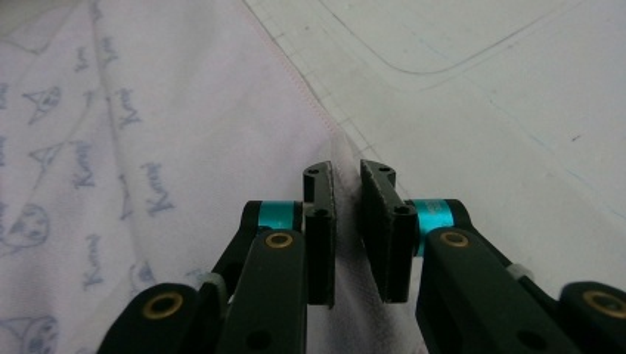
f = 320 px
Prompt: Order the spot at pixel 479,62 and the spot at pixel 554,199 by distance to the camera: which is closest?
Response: The spot at pixel 554,199.

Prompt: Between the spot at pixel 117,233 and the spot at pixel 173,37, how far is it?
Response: 131 mm.

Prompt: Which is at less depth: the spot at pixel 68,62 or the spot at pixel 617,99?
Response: The spot at pixel 617,99.

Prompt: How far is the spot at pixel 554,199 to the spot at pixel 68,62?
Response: 302 mm.

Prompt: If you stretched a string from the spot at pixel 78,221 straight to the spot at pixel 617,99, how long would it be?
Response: 259 mm.

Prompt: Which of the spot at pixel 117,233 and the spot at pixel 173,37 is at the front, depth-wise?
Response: The spot at pixel 117,233.

